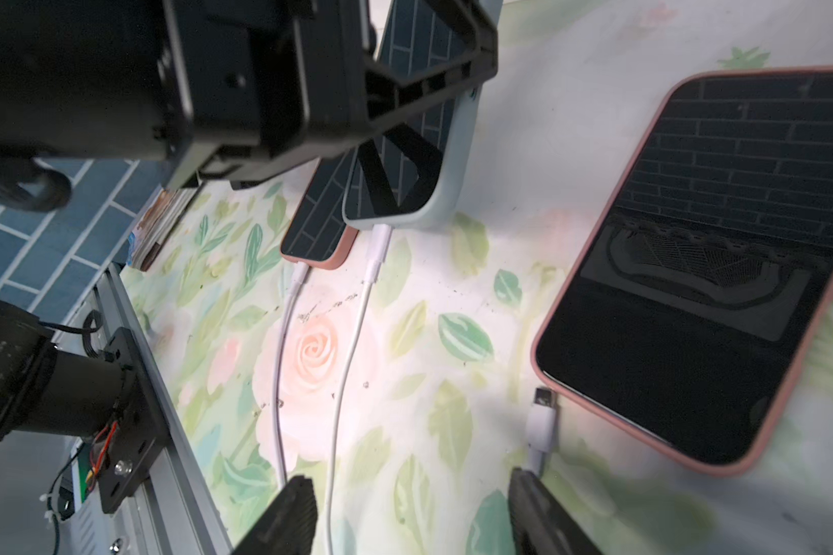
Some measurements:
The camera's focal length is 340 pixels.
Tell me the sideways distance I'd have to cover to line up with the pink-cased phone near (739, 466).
Estimate: 4.1 in to the right.
